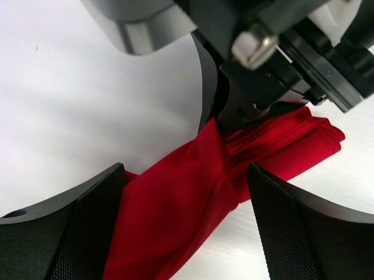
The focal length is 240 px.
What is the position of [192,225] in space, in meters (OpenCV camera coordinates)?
(0.004, 0.053, 0.147)

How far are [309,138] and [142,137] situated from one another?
130 millimetres

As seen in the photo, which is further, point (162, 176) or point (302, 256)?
point (162, 176)

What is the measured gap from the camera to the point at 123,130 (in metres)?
0.206

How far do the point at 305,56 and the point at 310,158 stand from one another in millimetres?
114

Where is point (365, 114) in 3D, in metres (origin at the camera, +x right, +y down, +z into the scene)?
(0.147, -0.021, 0.192)

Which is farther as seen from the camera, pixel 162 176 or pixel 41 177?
pixel 41 177

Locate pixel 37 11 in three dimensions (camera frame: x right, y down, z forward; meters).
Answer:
(-0.130, -0.112, 0.209)

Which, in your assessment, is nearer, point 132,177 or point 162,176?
point 162,176

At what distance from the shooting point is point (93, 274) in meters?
0.104

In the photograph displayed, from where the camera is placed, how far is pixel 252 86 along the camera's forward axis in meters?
0.076

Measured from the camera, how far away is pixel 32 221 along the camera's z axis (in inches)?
2.61

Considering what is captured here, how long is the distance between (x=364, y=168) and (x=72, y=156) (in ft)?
0.814

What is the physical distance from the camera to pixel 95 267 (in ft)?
0.348

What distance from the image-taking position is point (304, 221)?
8.1 centimetres

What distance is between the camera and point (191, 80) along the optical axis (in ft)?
0.660

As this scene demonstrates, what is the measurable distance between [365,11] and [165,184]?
0.456 ft

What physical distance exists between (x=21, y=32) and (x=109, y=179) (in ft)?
0.582

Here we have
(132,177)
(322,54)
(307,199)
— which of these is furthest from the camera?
(132,177)

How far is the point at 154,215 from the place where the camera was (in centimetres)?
16.1

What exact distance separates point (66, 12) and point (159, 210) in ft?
0.607

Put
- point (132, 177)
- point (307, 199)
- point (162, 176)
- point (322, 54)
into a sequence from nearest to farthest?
point (322, 54)
point (307, 199)
point (162, 176)
point (132, 177)

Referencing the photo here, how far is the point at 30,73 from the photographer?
8.28 inches
